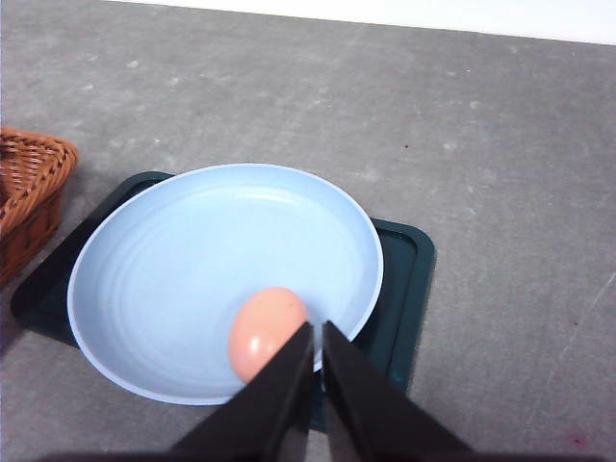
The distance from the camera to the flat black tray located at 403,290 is 29.9 cm.
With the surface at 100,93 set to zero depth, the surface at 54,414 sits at -26.5 cm.
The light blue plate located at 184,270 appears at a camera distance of 31.2 cm.
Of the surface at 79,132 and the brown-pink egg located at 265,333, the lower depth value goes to the brown-pink egg located at 265,333.
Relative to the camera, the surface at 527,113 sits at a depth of 45.6 cm.
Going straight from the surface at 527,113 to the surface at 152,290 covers 40.2 cm.
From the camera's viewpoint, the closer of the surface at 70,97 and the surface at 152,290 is the surface at 152,290.
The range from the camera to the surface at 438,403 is 24.9 cm.
